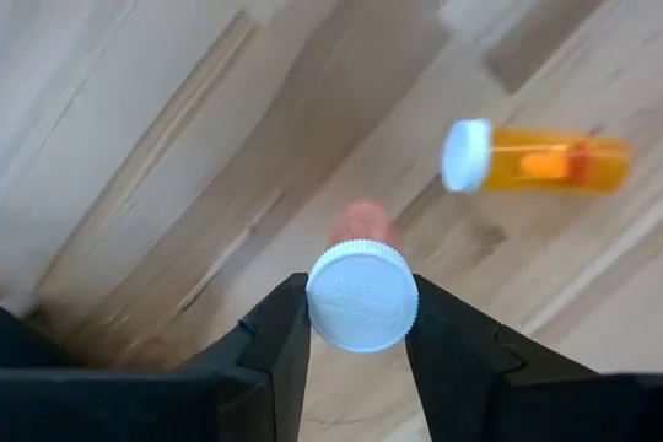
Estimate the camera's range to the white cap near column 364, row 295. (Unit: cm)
The camera is 9.3 centimetres from the white cap near column 364, row 295.
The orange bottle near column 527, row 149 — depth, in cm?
Somewhere near 15.6 centimetres.
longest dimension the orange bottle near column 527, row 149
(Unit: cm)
Roughly 6.9 centimetres.
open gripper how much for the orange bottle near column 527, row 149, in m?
Something like 0.023 metres.
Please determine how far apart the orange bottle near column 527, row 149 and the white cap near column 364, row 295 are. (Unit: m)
Close to 0.105 metres.
